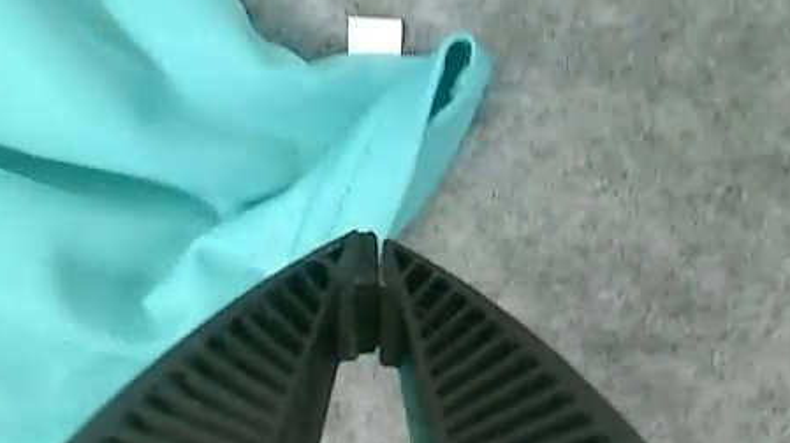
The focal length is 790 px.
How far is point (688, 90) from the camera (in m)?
0.213
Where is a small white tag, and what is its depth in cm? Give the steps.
Pixel: (375, 37)
Edges: (346, 34), (404, 36)
Apparent size = √((404 - 346)² + (36 - 34)²) = 58 px
Real size ≈ 1.5 cm
Depth = focal length · real size / apparent size = 790 · 1.5 / 58 = 20.4 cm
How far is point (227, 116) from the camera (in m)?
0.184
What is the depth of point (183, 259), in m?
0.193
